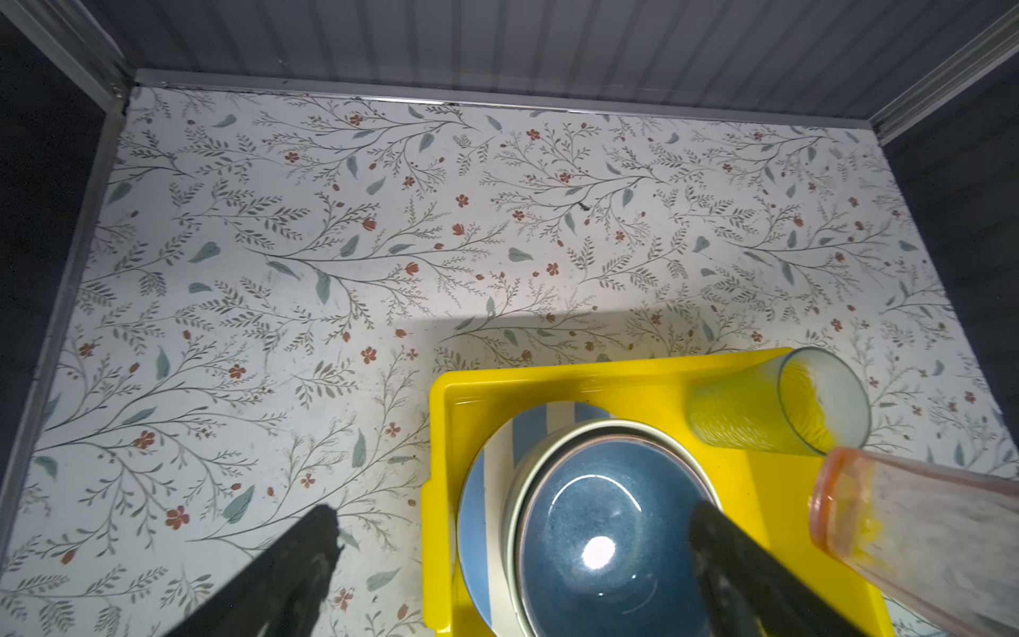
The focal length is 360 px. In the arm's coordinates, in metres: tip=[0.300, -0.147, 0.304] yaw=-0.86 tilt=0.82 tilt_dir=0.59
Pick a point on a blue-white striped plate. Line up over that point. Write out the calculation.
Blue-white striped plate: pixel (490, 476)
Spot straight below the gripper: (472, 477)
Error right in the picture: about 0.016 m
Error up in the picture: about 0.001 m
Picture right, in the arm's axes = (cos(yaw), sin(yaw)) = (cos(-0.86), sin(-0.86)) = (0.652, -0.758)
Picture up, in the arm's axes = (-sin(yaw), cos(yaw)) = (0.758, 0.652)
Move = error right * picture right + error up * picture up = 0.016 * (0.652, -0.758) + 0.001 * (0.758, 0.652) = (0.011, -0.011) m
New position = tip + move = (0.300, -0.147) + (0.011, -0.011) = (0.311, -0.158) m
Length of the move = sqrt(0.011^2 + (-0.011)^2) = 0.016 m
Lined up to begin with (within 0.02 m)? 0.016 < 0.02, so yes
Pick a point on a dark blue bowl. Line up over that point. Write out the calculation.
Dark blue bowl: pixel (603, 545)
Spot straight below the gripper: (472, 477)
Error right in the picture: about 0.101 m
Error up in the picture: about -0.045 m
Picture right, in the arm's axes = (cos(yaw), sin(yaw)) = (cos(-0.86), sin(-0.86)) = (0.652, -0.758)
Picture up, in the arm's axes = (-sin(yaw), cos(yaw)) = (0.758, 0.652)
Move = error right * picture right + error up * picture up = 0.101 * (0.652, -0.758) + (-0.045) * (0.758, 0.652) = (0.032, -0.106) m
New position = tip + move = (0.300, -0.147) + (0.032, -0.106) = (0.332, -0.253) m
Length of the move = sqrt(0.032^2 + (-0.106)^2) = 0.111 m
Lined up to begin with (within 0.02 m)? 0.111 >= 0.02, so no
